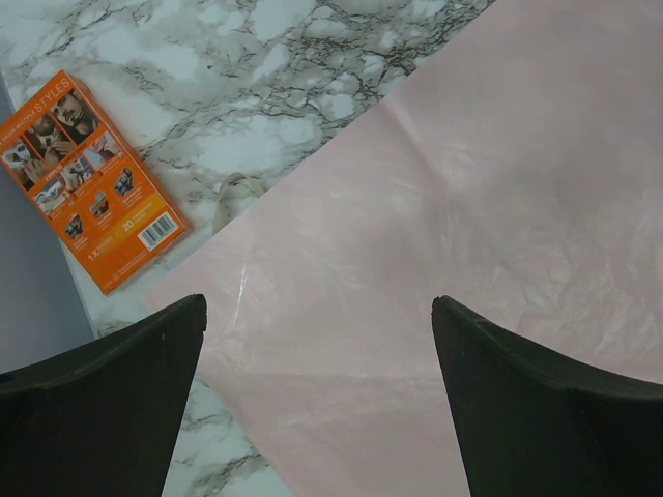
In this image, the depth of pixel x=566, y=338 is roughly 360 mm.
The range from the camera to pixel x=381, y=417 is 375 mm.
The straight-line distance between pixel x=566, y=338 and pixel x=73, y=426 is 386 mm.
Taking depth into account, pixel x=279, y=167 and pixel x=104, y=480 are 307 mm apart.
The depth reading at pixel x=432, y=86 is 348 mm.
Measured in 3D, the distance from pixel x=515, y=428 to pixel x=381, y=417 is 314 mm.
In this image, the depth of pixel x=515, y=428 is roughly 83 mm.
